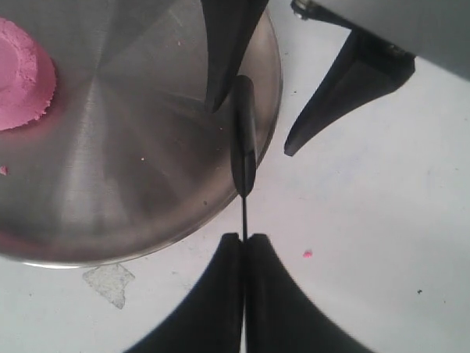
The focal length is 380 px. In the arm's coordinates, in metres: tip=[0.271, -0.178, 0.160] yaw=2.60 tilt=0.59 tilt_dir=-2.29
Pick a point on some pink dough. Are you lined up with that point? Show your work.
Pink dough: pixel (23, 74)
Going straight down, the gripper lands at: (217, 253)
Error right in the picture ≈ -0.119 m
Error up in the picture ≈ 0.105 m
Picture right, in the arm's axes = (cos(yaw), sin(yaw)) = (cos(2.60), sin(2.60)) = (-0.857, 0.516)
Picture up, in the arm's axes = (-sin(yaw), cos(yaw)) = (-0.516, -0.857)
Move = error right × picture right + error up × picture up = -0.119 × (-0.857, 0.516) + 0.105 × (-0.516, -0.857) = (0.048, -0.151) m
New position = tip + move = (0.271, -0.178) + (0.048, -0.151) = (0.319, -0.329) m
Distance to move = √(0.048² + (-0.151)²) = 0.158 m
Lined up (within 0.02 m)? 0.158 ≥ 0.02, so no
